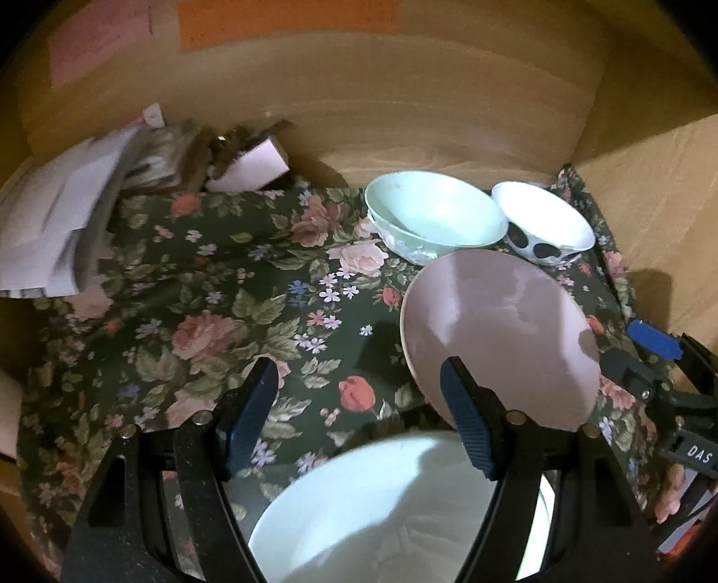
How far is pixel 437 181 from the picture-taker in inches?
11.95

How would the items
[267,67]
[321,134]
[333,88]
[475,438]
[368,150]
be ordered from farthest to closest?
[368,150] → [321,134] → [333,88] → [267,67] → [475,438]

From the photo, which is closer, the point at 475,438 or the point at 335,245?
the point at 475,438

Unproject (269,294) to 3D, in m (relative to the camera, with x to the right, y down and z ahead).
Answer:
(-0.077, 0.002, 0.233)

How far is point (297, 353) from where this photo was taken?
0.21 m

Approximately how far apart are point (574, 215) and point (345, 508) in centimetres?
40.6

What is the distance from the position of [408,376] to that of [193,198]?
0.21m

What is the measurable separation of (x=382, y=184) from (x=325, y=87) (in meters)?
0.12

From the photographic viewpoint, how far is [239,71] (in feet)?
0.61

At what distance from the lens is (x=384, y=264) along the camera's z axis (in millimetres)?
263

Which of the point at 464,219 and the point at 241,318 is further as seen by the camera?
the point at 464,219

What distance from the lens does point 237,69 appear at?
0.18 m

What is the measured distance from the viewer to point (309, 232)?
0.875ft

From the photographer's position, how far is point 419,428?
17.4 cm

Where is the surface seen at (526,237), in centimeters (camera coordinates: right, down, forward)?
(17.3, -5.6, 24.7)

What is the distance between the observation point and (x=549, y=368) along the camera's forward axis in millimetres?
183

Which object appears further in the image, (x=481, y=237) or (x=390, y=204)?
(x=390, y=204)

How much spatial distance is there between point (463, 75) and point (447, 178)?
129 millimetres

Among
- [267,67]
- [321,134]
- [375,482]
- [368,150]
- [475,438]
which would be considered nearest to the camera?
[475,438]

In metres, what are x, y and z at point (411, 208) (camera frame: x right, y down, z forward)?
(0.060, -0.096, 0.311)

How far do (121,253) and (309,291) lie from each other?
165mm

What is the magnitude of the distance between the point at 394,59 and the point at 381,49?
1.8cm

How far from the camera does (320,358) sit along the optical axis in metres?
0.20
